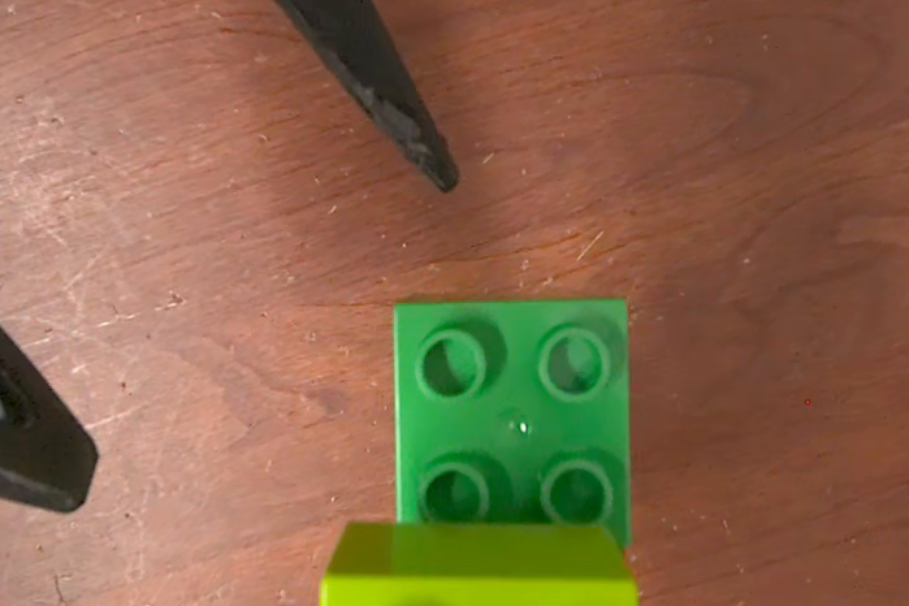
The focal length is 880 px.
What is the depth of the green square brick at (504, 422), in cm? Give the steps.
Physical size ≈ 3.0 cm
Edge pixels: (397, 424), (629, 421)
Size in the image = √((629 - 397)² + (424 - 421)²) = 232 px
Distance from the camera = focal length × physical size / size in the image = 880 × 3.0 / 232 = 11.4 cm
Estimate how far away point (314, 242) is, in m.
0.25
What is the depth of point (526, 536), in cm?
9.6
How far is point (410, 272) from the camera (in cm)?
24.9
